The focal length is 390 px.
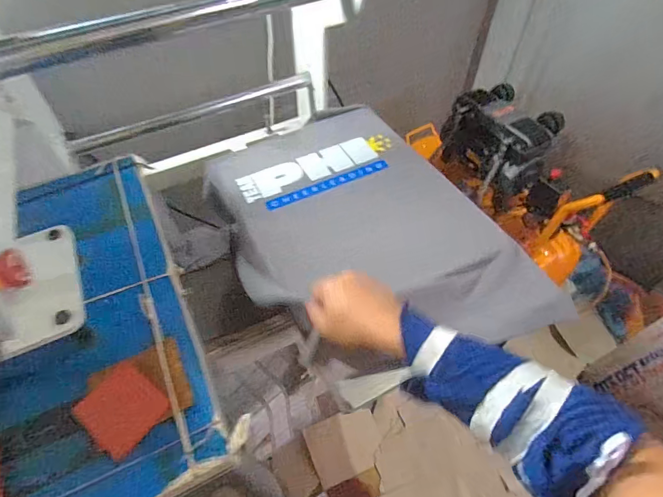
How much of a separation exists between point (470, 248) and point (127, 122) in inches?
32.97

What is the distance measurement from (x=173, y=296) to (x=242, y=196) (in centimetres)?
26.3

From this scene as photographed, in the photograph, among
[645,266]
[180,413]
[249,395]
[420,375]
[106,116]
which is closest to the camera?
[420,375]

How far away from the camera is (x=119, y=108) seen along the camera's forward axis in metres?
0.899

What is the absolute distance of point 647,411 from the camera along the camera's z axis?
1.239 metres

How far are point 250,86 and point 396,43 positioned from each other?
0.797m

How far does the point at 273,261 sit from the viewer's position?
692 millimetres

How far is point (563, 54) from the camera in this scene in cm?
142.6

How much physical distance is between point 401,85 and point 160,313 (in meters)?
1.468

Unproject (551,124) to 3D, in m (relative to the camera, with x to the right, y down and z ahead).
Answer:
(0.575, -0.327, 1.071)

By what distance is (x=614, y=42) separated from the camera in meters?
1.306

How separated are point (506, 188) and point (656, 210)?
0.839 meters

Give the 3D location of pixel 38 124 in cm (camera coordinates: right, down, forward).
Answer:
(-53.3, -22.5, 68.1)

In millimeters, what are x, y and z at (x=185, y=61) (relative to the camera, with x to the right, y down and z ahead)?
(-363, -462, 949)

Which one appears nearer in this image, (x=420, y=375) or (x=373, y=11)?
(x=420, y=375)

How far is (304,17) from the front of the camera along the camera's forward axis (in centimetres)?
91.2

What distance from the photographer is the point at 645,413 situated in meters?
1.251

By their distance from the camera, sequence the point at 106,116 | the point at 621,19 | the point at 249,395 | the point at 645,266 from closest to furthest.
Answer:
the point at 106,116
the point at 249,395
the point at 621,19
the point at 645,266

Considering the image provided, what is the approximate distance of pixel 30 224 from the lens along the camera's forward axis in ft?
1.941

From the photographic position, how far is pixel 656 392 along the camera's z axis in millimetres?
1186

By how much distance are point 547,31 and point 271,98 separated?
1001mm

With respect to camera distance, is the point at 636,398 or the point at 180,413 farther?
the point at 636,398

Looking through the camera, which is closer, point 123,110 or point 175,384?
point 175,384
